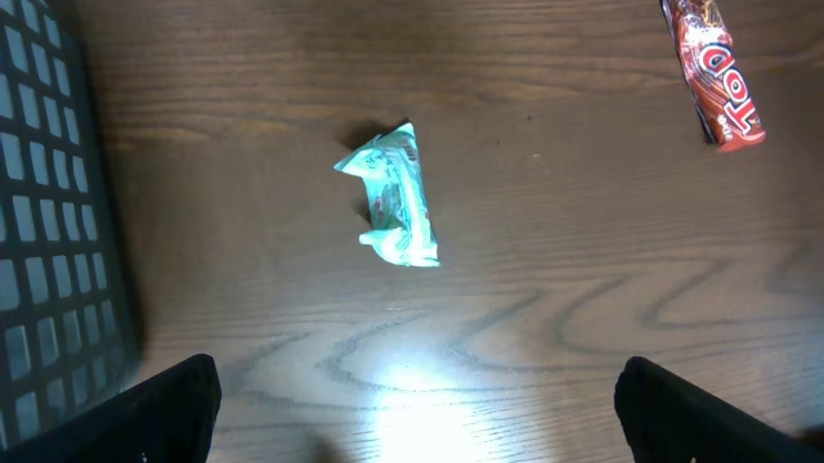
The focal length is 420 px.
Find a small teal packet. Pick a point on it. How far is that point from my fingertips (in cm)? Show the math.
Where the fingertips would meet: pixel (410, 380), depth: about 9.5 cm
Small teal packet: pixel (384, 162), depth: about 36.3 cm
Forward = object depth - fingertip depth = 36.3 - 9.5 = 26.8 cm
Right of the fingertips: about -2.6 cm
Down from the fingertips: about -9.4 cm
Total distance = sqrt(forward^2 + right^2 + down^2) = sqrt(26.8^2 + (-2.6)^2 + (-9.4)^2) = 28.5 cm
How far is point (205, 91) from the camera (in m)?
0.364
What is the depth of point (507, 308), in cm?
39.0
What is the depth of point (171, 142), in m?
0.362
